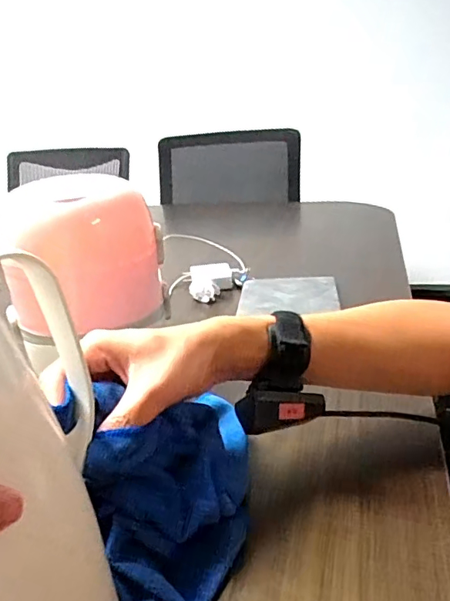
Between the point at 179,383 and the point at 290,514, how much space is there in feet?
0.496

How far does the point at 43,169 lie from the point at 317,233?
965 mm

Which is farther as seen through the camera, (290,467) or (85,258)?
(85,258)

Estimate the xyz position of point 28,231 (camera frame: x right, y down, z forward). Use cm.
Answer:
(-18.7, -6.5, 48.3)

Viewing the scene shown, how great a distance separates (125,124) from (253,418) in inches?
57.96

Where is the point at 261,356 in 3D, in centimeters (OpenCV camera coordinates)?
(2.8, 4.3, 38.8)

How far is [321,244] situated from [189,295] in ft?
2.155

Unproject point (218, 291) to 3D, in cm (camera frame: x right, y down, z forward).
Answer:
(-1.1, -1.4, 81.1)

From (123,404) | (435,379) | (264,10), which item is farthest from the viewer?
(264,10)

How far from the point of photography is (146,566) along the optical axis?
30.9 cm

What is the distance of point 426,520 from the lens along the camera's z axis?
373 mm

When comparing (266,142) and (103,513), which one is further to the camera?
(266,142)

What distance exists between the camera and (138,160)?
1788 mm

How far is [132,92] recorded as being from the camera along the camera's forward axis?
152.7 cm

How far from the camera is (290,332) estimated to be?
1.279 ft

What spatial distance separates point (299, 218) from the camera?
138.0cm

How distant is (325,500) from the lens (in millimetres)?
404

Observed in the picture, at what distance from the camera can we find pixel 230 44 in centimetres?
123.2

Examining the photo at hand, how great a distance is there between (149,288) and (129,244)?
0.177 feet

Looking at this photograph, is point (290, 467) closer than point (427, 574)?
No

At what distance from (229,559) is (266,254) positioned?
111.2 centimetres

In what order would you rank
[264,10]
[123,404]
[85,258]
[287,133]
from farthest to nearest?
[287,133] → [264,10] → [85,258] → [123,404]

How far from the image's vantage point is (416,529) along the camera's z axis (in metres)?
0.363
